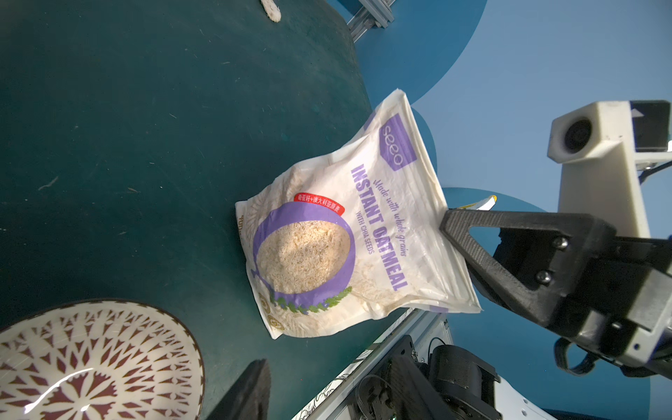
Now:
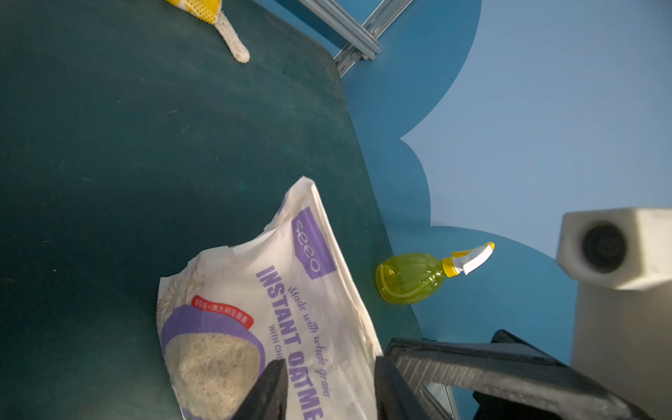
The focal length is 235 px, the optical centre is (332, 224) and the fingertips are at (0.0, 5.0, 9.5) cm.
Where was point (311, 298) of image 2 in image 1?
[393, 185]
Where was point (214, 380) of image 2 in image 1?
[311, 257]
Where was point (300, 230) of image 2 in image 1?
[387, 134]
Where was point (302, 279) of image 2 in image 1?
[386, 172]
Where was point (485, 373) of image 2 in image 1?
[508, 216]
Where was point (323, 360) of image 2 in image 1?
[402, 228]
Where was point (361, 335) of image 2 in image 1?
[435, 199]
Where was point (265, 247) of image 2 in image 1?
[359, 149]
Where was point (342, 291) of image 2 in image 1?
[422, 173]
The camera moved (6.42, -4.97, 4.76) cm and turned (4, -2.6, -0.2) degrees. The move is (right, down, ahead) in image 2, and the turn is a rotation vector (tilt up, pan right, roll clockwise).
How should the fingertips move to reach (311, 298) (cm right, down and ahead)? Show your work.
In image 1: (393, 185)
Lens distortion: small, but non-square pixels can throw off triangulation
Estimated depth ~ 12.4 cm
Right of the camera ~ -1.1 cm
Down from the camera ~ 3.6 cm
Offset = (right, down, depth) - fingertips = (-1.1, 3.6, 12.4) - (0.0, 5.0, 9.5) = (-1.1, -1.4, 2.9) cm
Between the fingers? no
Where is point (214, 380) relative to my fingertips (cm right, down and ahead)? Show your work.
In image 1: (311, 257)
Lens distortion: small
Corrected for the turn = (311, 257) rotated by (-4, 2.6, 0.2) degrees = (321, 274)
Disparity in x = 321 - 214 = 107 px
Pixels from centre = 321 - 332 = -11 px
Depth = (focal length * move right - pixels from centre * move ahead) / disparity = (235 * 6.42 - (-11) * 4.76) / 107 = (1508.7 - (-52.36)) / 107 = 1561.06 / 107 = 14.6 cm
Right of the camera ~ -7.3 cm
Down from the camera ~ 9.0 cm
Offset = (right, down, depth) - fingertips = (-7.3, 9.0, 14.6) - (0.0, 5.0, 9.5) = (-7.3, 4.0, 5.1) cm
Between the fingers? no
